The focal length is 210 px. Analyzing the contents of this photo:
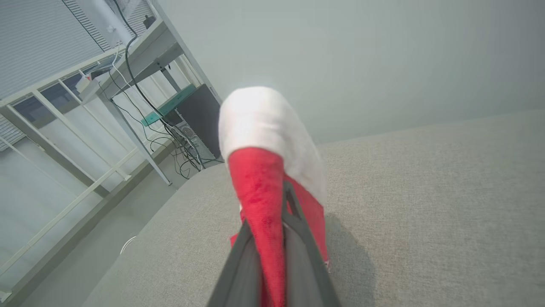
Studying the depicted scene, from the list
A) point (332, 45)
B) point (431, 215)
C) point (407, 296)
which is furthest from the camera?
point (332, 45)

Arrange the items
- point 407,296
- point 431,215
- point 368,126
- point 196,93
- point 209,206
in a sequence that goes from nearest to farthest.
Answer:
point 407,296 → point 431,215 → point 209,206 → point 368,126 → point 196,93

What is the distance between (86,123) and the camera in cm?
168.8

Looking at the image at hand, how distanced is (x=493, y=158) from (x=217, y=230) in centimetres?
36.5

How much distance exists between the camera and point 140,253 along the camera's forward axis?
1.416 feet

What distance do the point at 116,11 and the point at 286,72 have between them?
30.75 inches

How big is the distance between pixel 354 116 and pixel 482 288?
558 mm

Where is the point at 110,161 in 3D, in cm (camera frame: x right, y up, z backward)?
(-140.6, 8.4, -179.1)

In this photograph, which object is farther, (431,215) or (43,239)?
(43,239)

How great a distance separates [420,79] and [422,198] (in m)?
0.433

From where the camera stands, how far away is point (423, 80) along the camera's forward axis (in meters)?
0.497

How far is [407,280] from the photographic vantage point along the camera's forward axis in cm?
16.6

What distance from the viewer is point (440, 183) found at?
214 mm

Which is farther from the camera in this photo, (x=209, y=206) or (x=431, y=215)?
(x=209, y=206)

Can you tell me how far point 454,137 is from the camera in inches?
10.12

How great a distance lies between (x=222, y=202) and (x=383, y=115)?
1.657ft

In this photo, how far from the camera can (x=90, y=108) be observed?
1.698 meters

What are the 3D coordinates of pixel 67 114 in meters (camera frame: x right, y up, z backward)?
(-1.599, 0.443, -1.583)

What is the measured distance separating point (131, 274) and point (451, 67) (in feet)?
2.634

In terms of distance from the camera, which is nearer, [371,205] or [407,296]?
[407,296]

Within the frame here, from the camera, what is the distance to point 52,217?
1.435 metres

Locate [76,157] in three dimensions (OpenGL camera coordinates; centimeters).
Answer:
(-153.8, 11.0, -160.5)

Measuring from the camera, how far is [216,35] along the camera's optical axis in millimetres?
591
